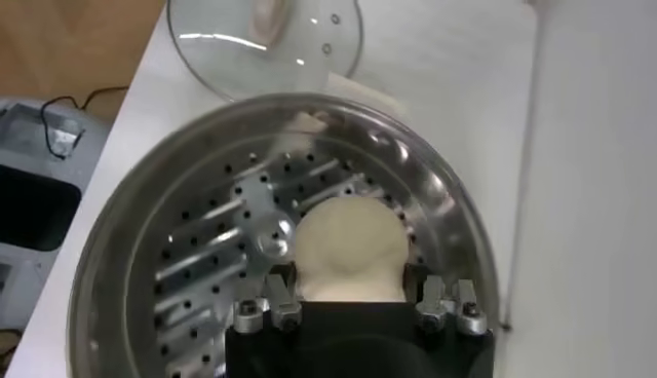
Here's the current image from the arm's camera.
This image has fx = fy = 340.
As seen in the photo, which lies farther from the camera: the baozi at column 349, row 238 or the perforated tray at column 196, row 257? perforated tray
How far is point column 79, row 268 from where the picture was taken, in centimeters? 21.3
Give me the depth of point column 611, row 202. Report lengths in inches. 16.0
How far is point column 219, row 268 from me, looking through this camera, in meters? 0.292
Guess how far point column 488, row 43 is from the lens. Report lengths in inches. 23.4
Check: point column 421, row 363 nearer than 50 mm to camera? Nope.
